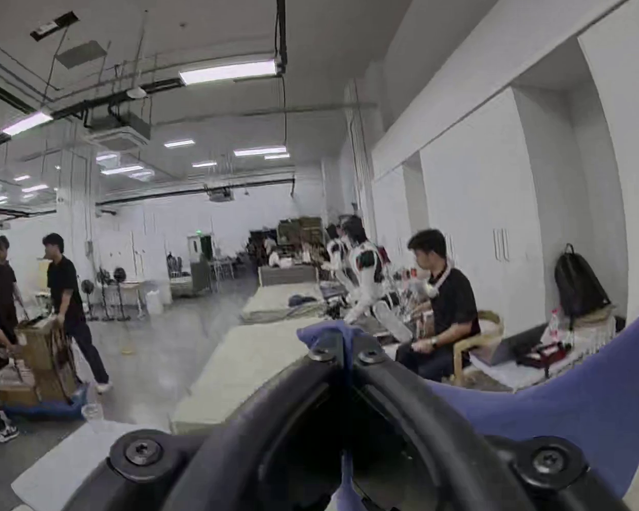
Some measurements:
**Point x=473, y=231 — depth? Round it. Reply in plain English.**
The distance from the camera to point x=473, y=231 is 247 cm.

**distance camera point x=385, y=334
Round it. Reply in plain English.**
The estimated depth of point x=385, y=334 from the camera is 274 cm.

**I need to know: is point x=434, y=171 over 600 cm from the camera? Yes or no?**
No.

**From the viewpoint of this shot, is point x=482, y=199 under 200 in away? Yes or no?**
Yes.

